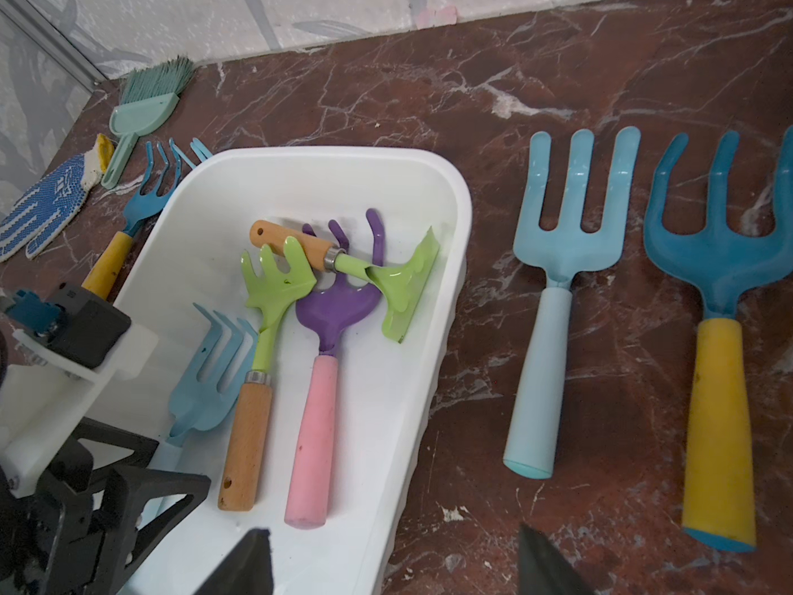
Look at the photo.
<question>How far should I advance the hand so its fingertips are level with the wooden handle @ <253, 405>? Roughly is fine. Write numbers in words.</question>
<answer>One hundred fifty-six millimetres.</answer>
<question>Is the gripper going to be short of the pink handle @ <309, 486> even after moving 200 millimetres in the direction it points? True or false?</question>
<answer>False.</answer>
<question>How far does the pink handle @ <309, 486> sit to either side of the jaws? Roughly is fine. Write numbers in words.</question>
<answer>Fifty millimetres to the left.</answer>
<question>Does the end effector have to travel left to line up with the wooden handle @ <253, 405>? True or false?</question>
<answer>True.</answer>
